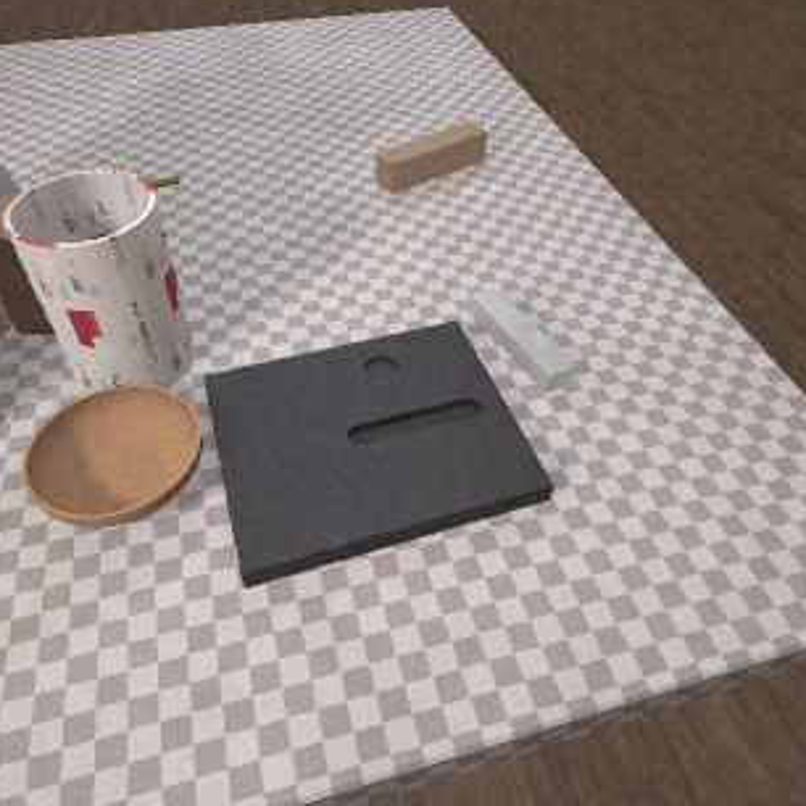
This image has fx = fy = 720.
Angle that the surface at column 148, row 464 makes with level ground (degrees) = 0
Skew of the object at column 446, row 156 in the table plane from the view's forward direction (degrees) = 54
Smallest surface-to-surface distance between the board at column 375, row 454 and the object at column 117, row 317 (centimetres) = 2.1
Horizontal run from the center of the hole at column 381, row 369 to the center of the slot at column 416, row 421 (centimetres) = 4.6
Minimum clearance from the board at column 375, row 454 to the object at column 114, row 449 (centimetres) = 0.8
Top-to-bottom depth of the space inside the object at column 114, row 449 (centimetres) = 2.4
